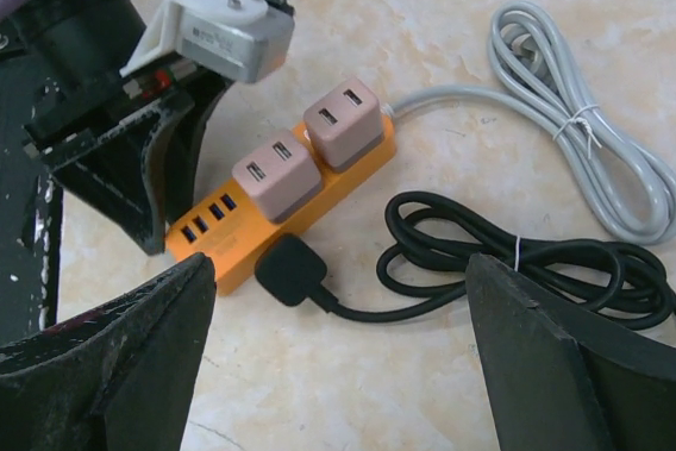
Q1. Suppose the image is cut down the middle and the two halves trade places. Would the orange power strip then sit in the right-hand half?
A1. Yes

Q2. Starting at the plug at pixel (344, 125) and applying the offset to the orange power strip twice, on which side of the orange power strip do you land, left or right?
A2. Left

Q3. If the picture were mirrored top-to-bottom, would the orange power strip then sit nearer the bottom edge than the plug?
A3. No

